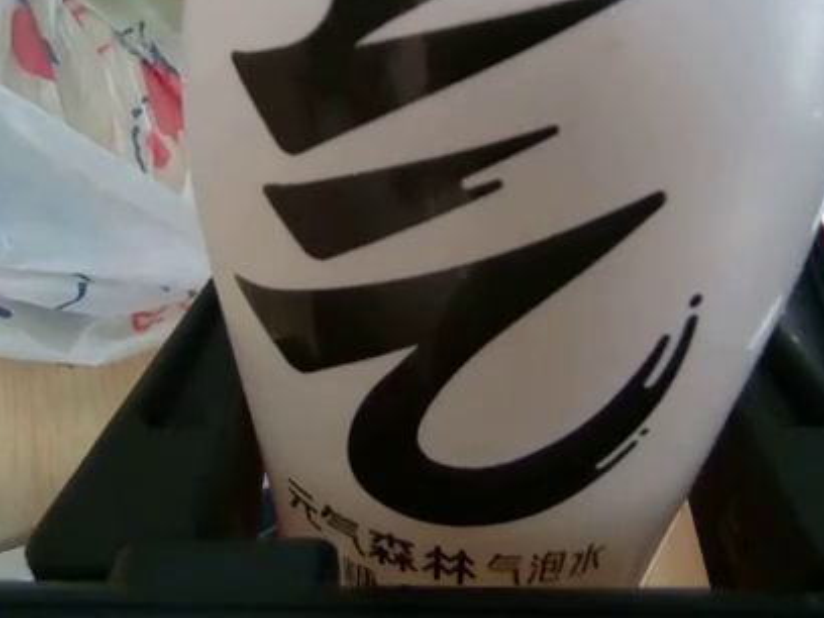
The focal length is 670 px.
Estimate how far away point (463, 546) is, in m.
0.08
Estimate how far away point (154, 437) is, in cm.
7.7
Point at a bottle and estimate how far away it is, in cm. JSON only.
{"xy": [524, 79], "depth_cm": 5.3}
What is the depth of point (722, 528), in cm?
8.3
